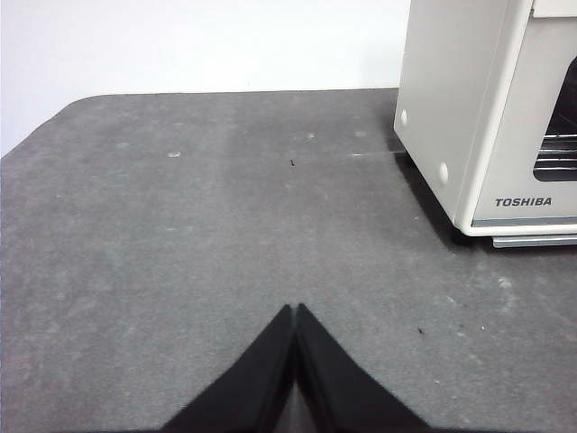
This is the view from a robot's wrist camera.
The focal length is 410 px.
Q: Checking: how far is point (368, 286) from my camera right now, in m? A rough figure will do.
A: About 0.30 m
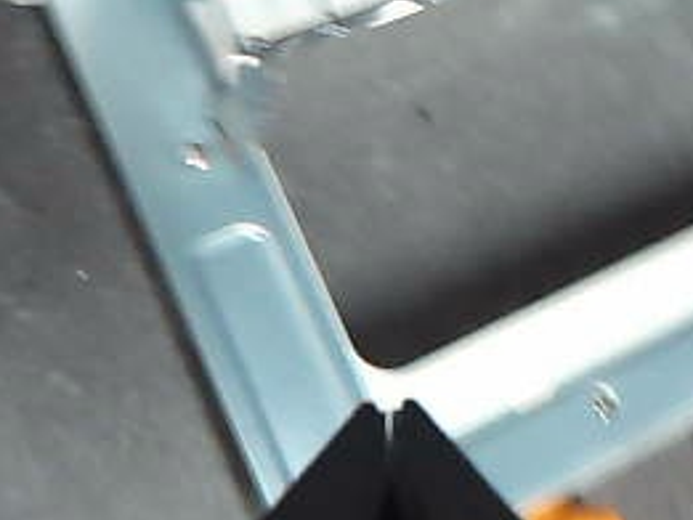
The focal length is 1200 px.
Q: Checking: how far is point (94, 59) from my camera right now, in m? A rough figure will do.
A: About 0.29 m
